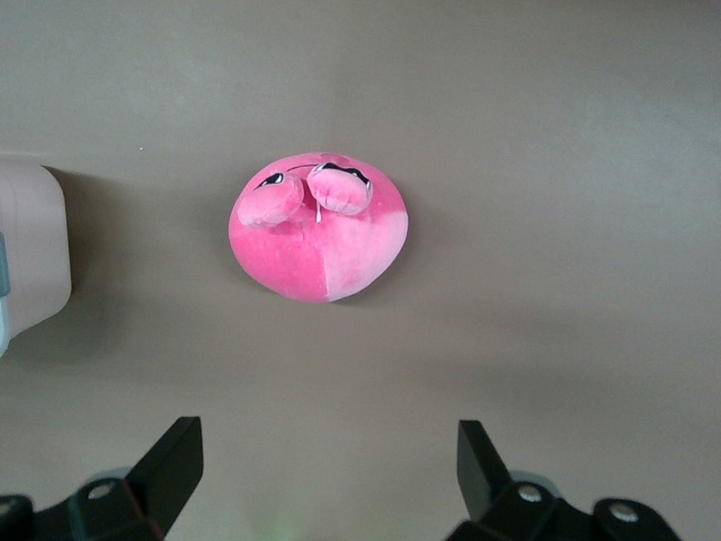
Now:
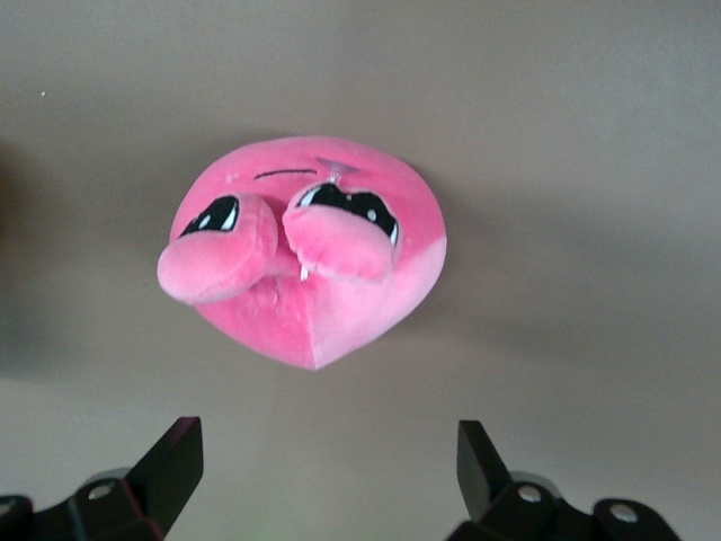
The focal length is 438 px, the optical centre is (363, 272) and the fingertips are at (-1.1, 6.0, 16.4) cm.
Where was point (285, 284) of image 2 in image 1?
[307, 227]
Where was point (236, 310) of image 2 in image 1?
[275, 253]
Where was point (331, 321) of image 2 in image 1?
[336, 252]
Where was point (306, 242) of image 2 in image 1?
[321, 185]
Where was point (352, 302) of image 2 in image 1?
[347, 240]
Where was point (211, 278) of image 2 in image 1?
[271, 204]
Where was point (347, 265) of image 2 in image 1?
[343, 194]
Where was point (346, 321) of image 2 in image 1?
[345, 254]
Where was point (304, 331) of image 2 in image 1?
[319, 256]
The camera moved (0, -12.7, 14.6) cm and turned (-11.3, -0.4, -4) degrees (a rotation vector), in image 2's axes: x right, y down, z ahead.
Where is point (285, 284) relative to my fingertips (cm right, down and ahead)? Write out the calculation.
In image 1: (307, 227)
Lens distortion: small
Corrected for the turn = (307, 227) rotated by (11.3, 0.4, 4) degrees = (314, 133)
Parallax in y = 133 - 284 = -151 px
Pixels from centre = 133 - 272 = -139 px
Depth = (focal length · move down - pixels from centre · move ahead) / parallax = (438 · (-12.7) - (-139) · 14.6) / (-151) = (-5562.6 - (-2029.4)) / (-151) = -3533.2 / (-151) = 23.4 cm
Right of the camera = (x - centre x) · depth / focal length = (285 - 363) · 23.4 / 438 = -4.2 cm
Down from the camera = (y - centre y) · depth / focal length = (284 - 272) · 23.4 / 438 = 0.6 cm
From the fingertips = (right, down, depth) - fingertips = (-4.2, 0.6, 23.4) - (-1.1, 6.0, 16.4) = (-3.1, -5.4, 7.0) cm
If I closed now, would that point be between the fingertips? no
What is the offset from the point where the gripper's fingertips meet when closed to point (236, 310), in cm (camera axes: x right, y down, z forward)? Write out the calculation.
In image 1: (275, 253)
Lens distortion: small
Corrected for the turn = (275, 253) rotated by (11.3, 0.4, 4) degrees = (280, 158)
Parallax in y = 158 - 310 = -152 px
Pixels from centre = 158 - 272 = -114 px
Depth = (focal length · move down - pixels from centre · move ahead) / parallax = (438 · (-12.7) - (-114) · 14.6) / (-152) = (-5562.6 - (-1664.4)) / (-152) = -3898.2 / (-152) = 25.6 cm
Right of the camera = (x - centre x) · depth / focal length = (236 - 363) · 25.6 / 438 = -7.4 cm
Down from the camera = (y - centre y) · depth / focal length = (310 - 272) · 25.6 / 438 = 2.2 cm
From the fingertips = (right, down, depth) - fingertips = (-7.4, 2.2, 25.6) - (-1.1, 6.0, 16.4) = (-6.3, -3.8, 9.2) cm
If I closed now, would that point be between the fingertips? no
